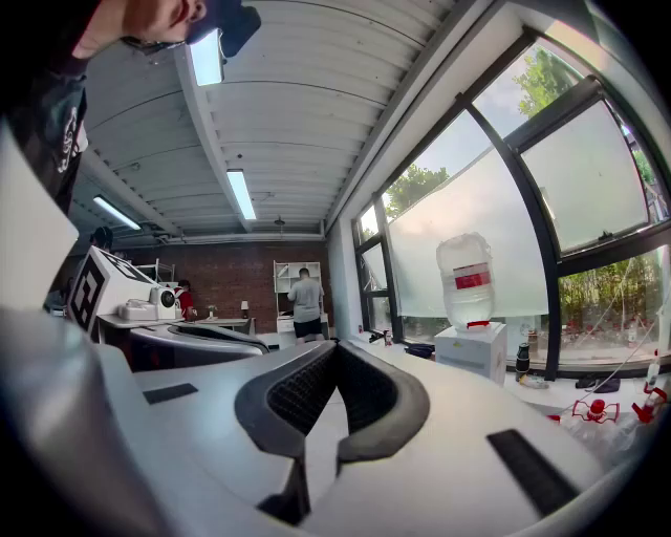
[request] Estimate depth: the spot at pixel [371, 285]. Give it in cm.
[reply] Approx. 269 cm.
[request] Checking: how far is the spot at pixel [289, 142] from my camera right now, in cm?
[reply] Approx. 159 cm.
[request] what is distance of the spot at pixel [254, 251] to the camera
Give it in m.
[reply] Approx. 3.37 m.
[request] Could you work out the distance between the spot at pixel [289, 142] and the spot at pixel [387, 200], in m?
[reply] Approx. 1.51 m.
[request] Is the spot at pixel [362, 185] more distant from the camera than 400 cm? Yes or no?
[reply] No.
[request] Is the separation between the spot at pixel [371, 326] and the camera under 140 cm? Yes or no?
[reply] No.
